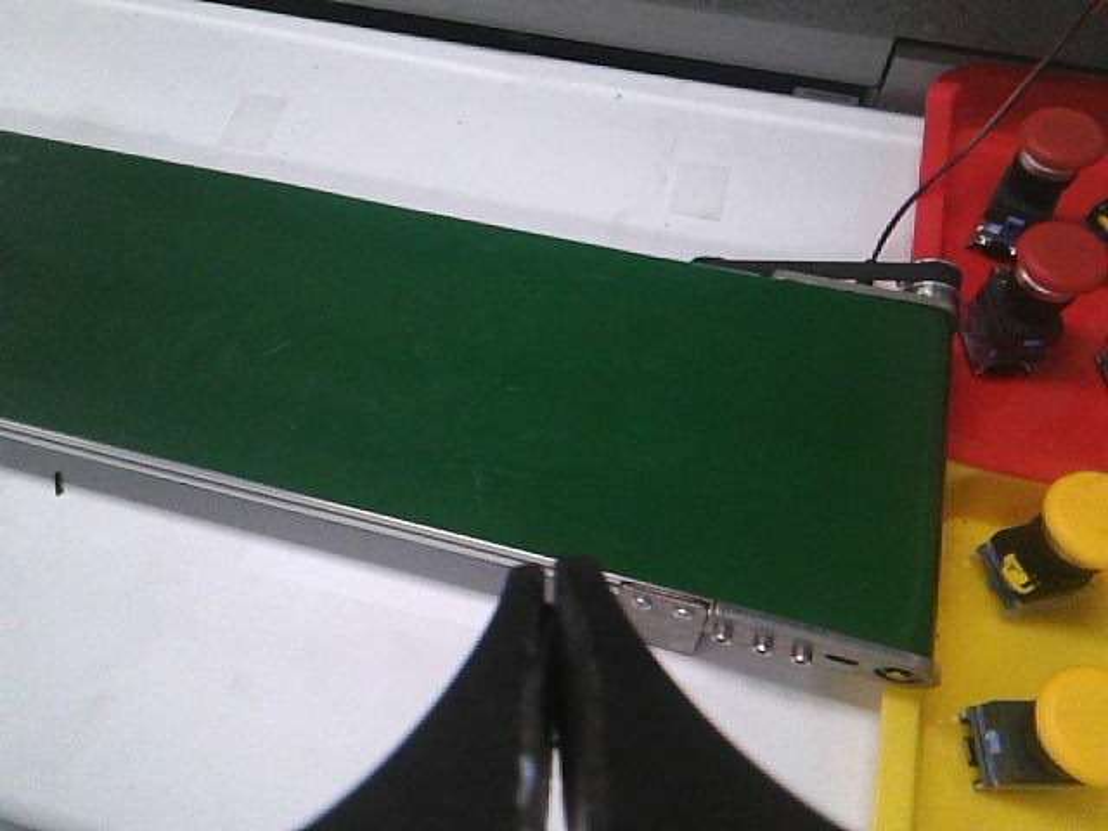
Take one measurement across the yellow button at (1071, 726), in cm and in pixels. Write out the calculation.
Physical size ≈ 3.3 cm
Edges: (1071, 669), (1071, 774)
Apparent size = 774 − 669 = 105 px
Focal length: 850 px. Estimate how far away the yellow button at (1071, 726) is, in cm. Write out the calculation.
Distance from the camera = focal length × physical size / apparent size = 850 × 3.3 / 105 = 26.7 cm
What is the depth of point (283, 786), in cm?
34.8
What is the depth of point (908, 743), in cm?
32.1
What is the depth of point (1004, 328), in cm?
39.6
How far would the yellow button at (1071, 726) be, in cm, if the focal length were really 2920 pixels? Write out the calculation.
Distance from the camera = focal length × physical size / apparent size = 2920 × 3.3 / 105 = 91.8 cm
